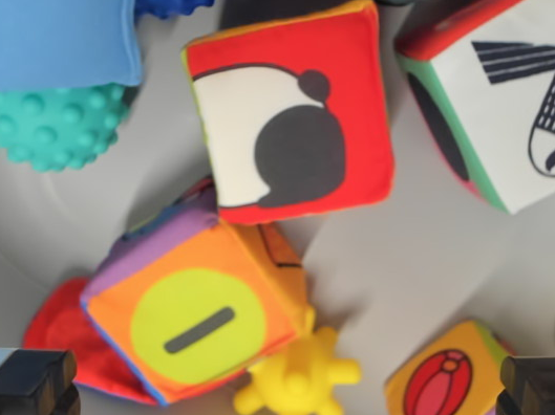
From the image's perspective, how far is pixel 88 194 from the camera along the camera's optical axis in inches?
12.43

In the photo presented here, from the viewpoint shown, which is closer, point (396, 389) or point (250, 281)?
point (250, 281)

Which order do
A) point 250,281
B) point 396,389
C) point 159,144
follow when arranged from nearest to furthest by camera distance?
point 250,281 → point 159,144 → point 396,389

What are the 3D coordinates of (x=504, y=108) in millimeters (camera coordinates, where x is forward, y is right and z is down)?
(216, 92, -40)

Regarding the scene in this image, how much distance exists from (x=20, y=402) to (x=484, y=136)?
19.2 centimetres

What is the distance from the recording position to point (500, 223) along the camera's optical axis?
308 millimetres

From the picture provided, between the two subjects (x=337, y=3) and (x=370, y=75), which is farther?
(x=337, y=3)

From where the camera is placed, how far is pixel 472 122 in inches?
8.57

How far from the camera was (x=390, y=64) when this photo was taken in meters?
0.285

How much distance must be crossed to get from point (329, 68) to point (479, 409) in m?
0.183

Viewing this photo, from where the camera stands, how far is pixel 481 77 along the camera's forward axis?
8.38 inches

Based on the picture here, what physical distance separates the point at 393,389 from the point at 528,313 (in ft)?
0.313

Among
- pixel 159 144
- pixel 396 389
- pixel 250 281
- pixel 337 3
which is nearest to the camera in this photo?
pixel 250 281

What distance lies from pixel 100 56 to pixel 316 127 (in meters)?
0.091

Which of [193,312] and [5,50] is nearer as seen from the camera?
[5,50]

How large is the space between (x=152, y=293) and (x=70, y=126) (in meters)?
0.085

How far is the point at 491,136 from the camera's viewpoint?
0.718ft

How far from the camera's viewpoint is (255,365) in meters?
0.289

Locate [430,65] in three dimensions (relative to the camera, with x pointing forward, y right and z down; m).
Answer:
(0.214, 0.061, -0.057)

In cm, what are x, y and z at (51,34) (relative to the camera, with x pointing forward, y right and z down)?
(20.3, -8.3, -6.4)

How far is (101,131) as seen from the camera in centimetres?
26.0

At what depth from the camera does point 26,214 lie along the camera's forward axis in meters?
0.315

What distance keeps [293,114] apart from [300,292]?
0.099 meters
